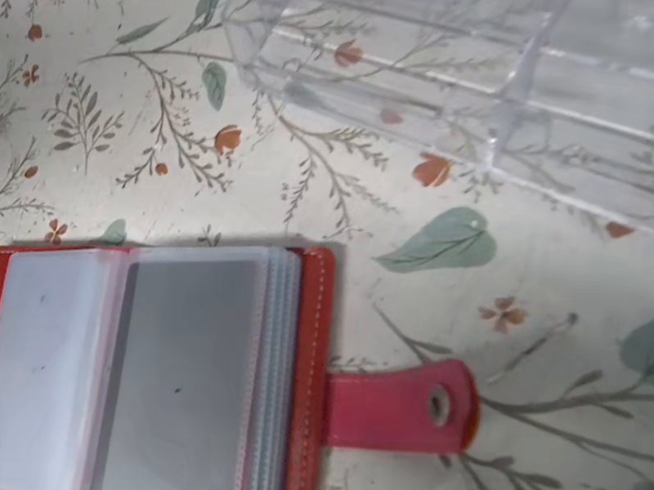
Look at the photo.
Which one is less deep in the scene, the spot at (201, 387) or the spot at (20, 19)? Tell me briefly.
The spot at (201, 387), I think.
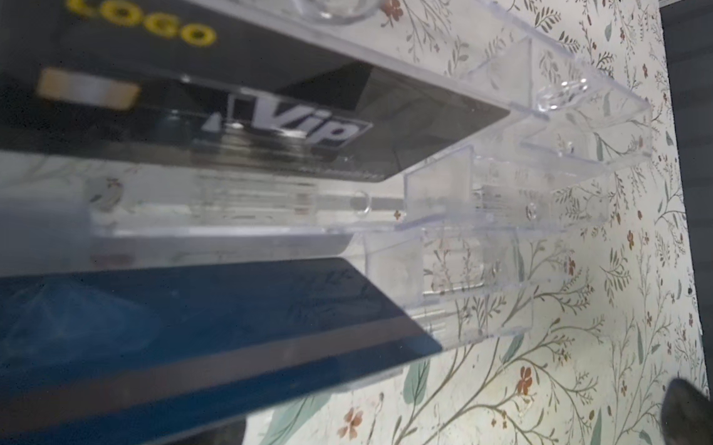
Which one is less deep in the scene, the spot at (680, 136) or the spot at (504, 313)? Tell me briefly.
The spot at (504, 313), I think.
